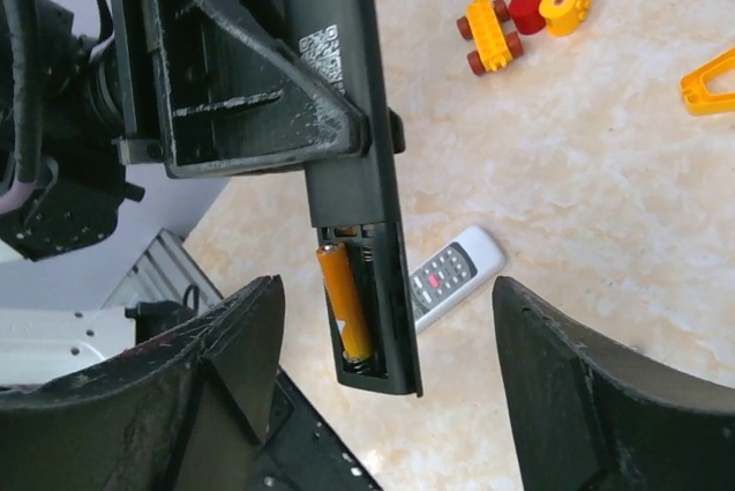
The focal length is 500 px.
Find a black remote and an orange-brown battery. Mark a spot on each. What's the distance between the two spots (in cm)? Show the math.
Black remote: pixel (349, 76), depth ~ 16.4 cm
Orange-brown battery: pixel (346, 305), depth ~ 17.1 cm
Difference in the image plane ~ 7.6 cm
Depth difference = 17.1 - 16.4 = 0.7 cm
Distance = sqrt(difference in the image plane**2 + depth difference**2) = sqrt(7.6**2 + 0.7**2) = 7.6 cm
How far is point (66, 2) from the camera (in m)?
0.574
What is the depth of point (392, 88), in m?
0.658
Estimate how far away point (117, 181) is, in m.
0.282
